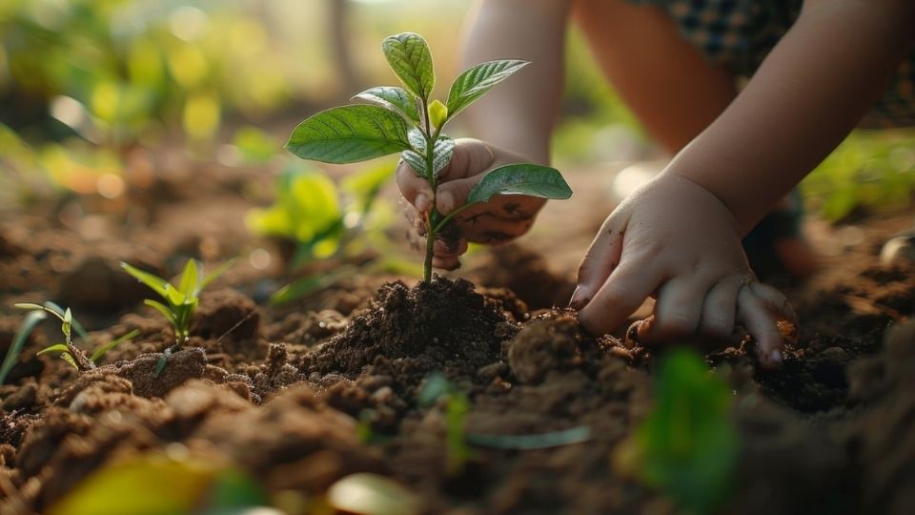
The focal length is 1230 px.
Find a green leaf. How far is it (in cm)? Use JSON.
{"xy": [349, 134], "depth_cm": 55.5}
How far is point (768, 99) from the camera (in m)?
0.596
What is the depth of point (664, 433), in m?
0.398
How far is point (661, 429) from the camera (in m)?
0.398
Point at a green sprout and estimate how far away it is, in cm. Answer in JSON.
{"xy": [420, 130], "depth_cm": 55.6}
